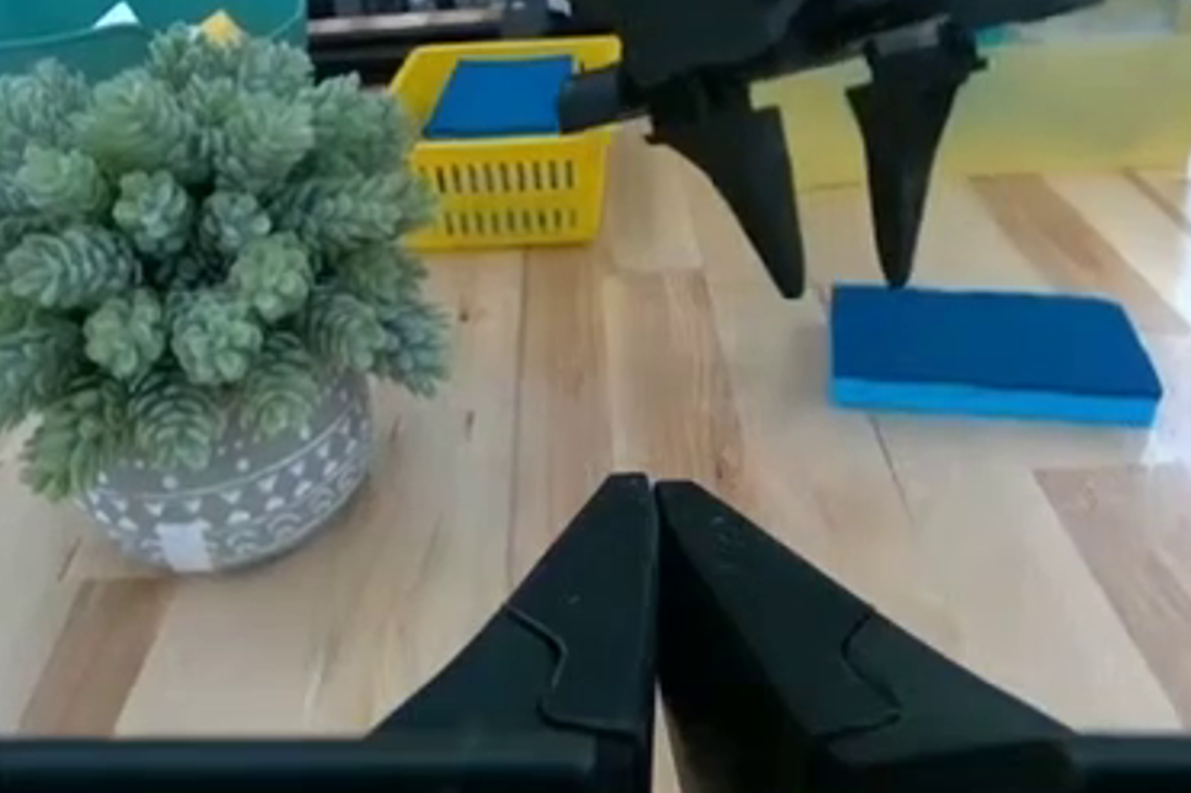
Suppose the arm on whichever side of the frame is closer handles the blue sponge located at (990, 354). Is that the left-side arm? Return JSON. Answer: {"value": "no"}
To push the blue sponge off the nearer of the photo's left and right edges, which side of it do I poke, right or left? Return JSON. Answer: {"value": "left"}
